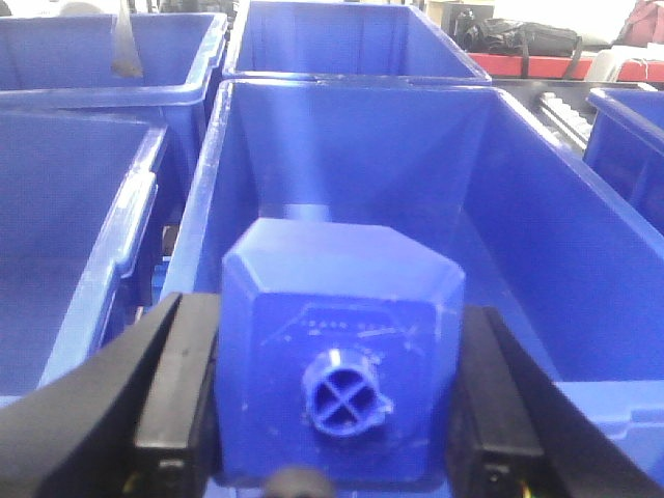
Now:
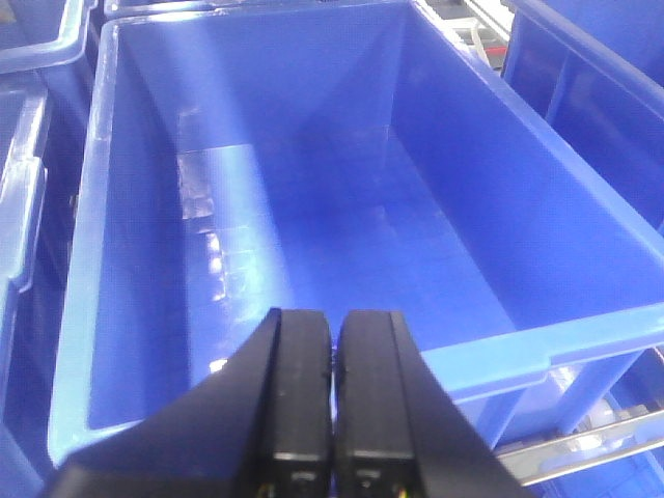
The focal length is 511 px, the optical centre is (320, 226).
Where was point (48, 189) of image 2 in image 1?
[155, 205]
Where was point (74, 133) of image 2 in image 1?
[179, 170]
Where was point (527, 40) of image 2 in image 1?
[606, 145]
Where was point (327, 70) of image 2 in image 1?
[409, 145]
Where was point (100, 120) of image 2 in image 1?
[210, 151]
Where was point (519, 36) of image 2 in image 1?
[599, 137]
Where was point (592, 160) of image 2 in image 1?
out of view
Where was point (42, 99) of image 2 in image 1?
[162, 130]
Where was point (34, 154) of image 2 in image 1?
[150, 170]
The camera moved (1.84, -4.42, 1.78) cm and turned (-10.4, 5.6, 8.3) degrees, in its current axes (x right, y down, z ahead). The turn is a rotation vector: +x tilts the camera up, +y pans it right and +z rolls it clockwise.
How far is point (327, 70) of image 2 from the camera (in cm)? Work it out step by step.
Match in image 1: (409, 145)
Lens distortion: small
Without the rotation = (409, 145) rotated by (10.4, -5.6, -8.3) degrees = (341, 39)
Parallax in y = 39 - 70 = -31 px
Pixels from centre = 39 - 226 = -187 px
Depth = (focal length * move down - pixels from centre * move ahead) / parallax = (511 * (-4.42) - (-187) * 1.78) / (-31) = (-2258.62 - (-332.86)) / (-31) = -1925.76 / (-31) = 62.1 cm
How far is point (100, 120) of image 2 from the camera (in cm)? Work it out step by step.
Match in image 1: (210, 151)
Lens distortion: small
Without the rotation = (210, 151) rotated by (10.4, -5.6, -8.3) degrees = (133, 71)
Parallax in y = 71 - 120 = -49 px
Pixels from centre = 71 - 226 = -155 px
Depth = (focal length * move down - pixels from centre * move ahead) / parallax = (511 * (-4.42) - (-155) * 1.78) / (-49) = (-2258.62 - (-275.9)) / (-49) = -1982.72 / (-49) = 40.5 cm
